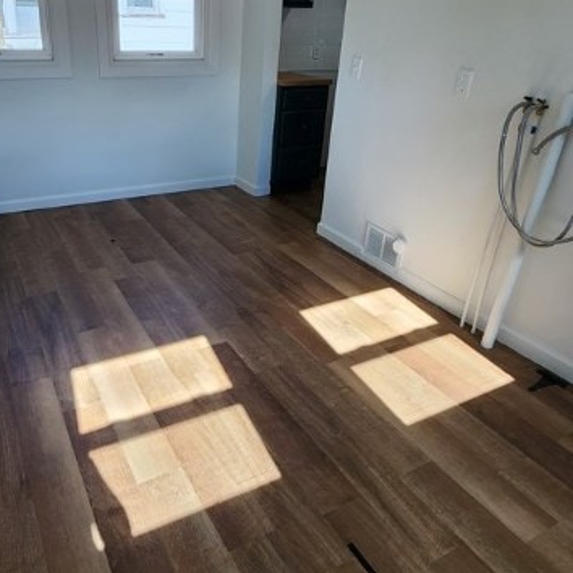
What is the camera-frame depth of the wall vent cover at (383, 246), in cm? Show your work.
Opposite edges: (363, 239), (398, 252)
Physical span across the line of sight ≈ 22.8 cm
Span in pixels = √((398 − 363)² + (252 − 239)²) = 37 px
Focal length ≈ 510 px
Distance = focal length × physical span / span in pixels = 510 × 22.8 / 37 = 314.3 cm
